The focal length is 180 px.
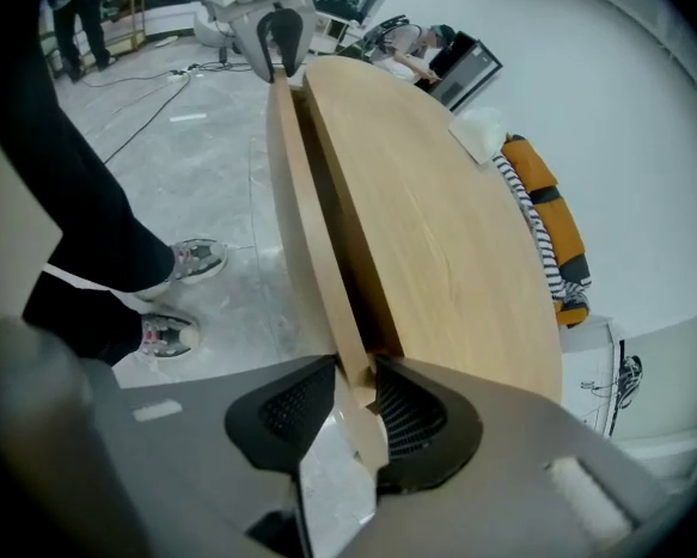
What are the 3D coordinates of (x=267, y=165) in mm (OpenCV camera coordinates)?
(-300, -407, 554)

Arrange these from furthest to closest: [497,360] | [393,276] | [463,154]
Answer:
[463,154] → [497,360] → [393,276]

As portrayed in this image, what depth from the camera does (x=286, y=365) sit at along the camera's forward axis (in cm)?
8.8

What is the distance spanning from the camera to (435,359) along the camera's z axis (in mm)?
98

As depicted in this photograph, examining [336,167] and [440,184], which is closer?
[336,167]

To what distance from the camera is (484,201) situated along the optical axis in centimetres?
20.2

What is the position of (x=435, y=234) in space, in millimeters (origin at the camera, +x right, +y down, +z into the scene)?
(67, -34, 127)

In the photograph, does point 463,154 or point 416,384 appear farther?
point 463,154

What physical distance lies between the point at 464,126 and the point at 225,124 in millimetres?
859

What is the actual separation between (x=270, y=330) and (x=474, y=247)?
0.477 m

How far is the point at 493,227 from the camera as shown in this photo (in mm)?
187

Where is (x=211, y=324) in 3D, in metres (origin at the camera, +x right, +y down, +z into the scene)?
(-0.350, 0.119, 0.395)

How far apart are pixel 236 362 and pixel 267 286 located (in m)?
0.216

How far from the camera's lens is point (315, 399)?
88 millimetres

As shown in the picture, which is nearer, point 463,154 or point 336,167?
point 336,167

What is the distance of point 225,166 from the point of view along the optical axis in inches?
19.26

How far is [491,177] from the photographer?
10.65 inches

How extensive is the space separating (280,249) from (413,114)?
1.519 ft

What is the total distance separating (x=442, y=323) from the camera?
0.352 ft

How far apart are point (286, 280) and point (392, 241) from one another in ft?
1.461

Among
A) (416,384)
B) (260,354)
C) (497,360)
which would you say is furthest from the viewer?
(260,354)

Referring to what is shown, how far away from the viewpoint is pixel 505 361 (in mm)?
131

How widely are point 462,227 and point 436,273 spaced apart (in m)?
0.072
